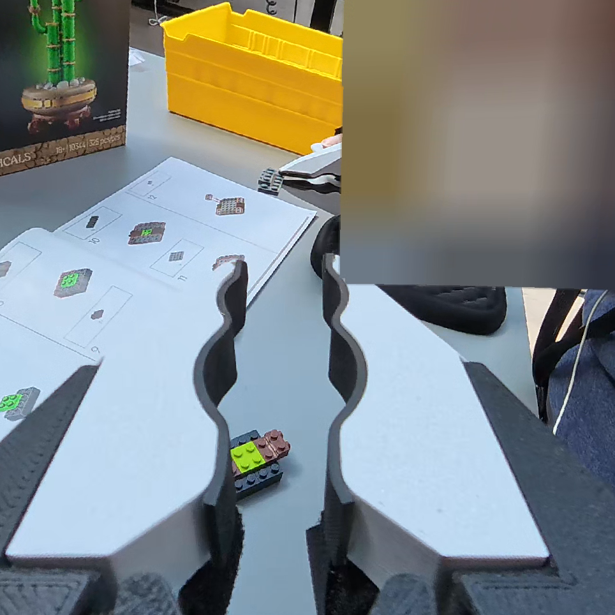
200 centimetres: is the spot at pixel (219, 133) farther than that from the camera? no
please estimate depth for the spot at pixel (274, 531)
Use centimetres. approximately 27.7 centimetres
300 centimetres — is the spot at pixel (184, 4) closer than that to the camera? no
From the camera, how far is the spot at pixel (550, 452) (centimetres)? approximately 7.9 centimetres
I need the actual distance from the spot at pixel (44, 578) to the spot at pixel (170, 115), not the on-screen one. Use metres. approximately 0.676 metres
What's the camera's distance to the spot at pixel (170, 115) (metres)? approximately 0.657 metres
